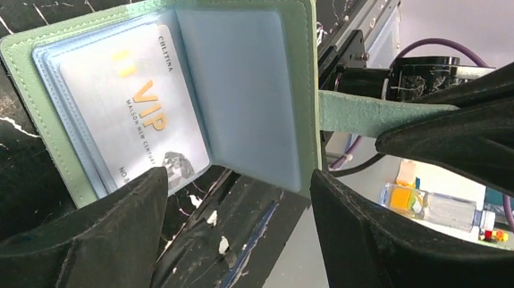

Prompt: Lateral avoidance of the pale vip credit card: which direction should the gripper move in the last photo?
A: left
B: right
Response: B

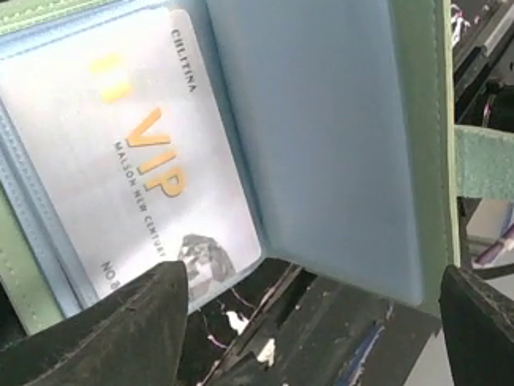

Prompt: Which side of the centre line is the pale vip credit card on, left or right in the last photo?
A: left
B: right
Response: A

